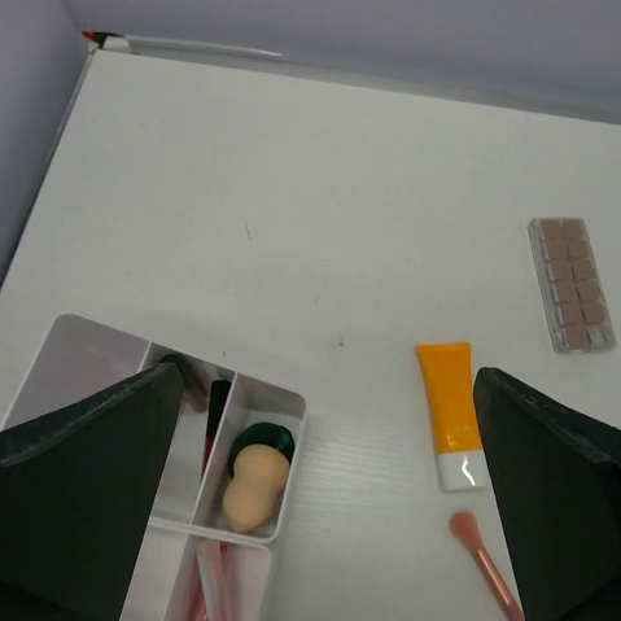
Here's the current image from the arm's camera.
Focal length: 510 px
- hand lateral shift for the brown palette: 20.1 cm right
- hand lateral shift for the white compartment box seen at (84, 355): 15.3 cm left
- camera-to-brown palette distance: 44.7 cm
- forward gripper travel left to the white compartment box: 9.3 cm
